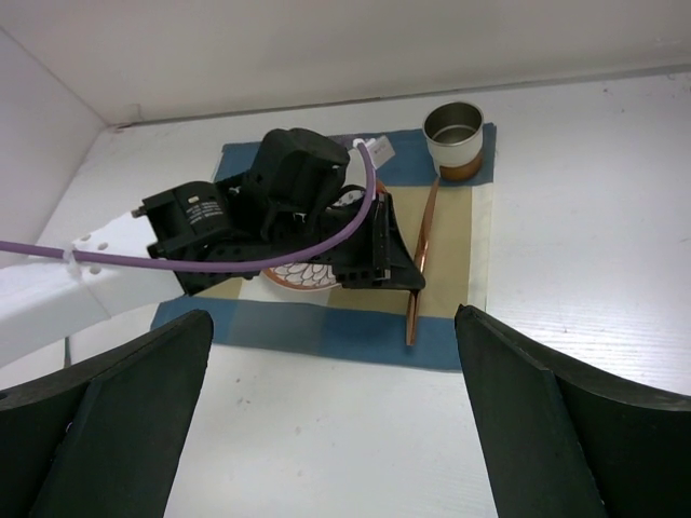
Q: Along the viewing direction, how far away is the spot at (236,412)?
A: 53.0 cm
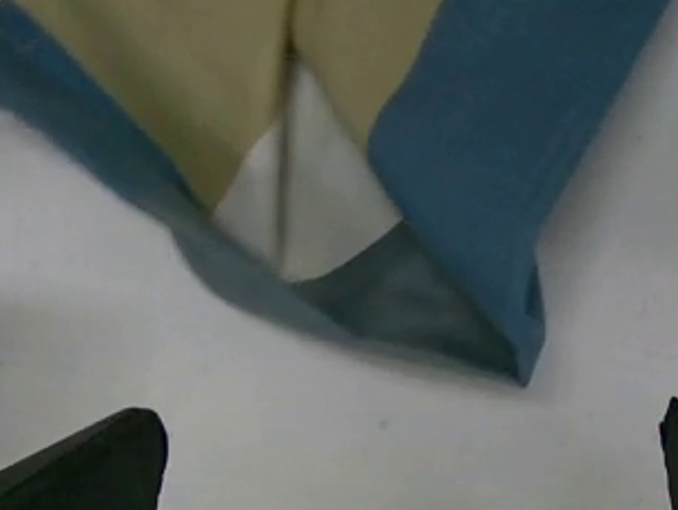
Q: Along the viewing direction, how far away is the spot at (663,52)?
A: 26.3 cm
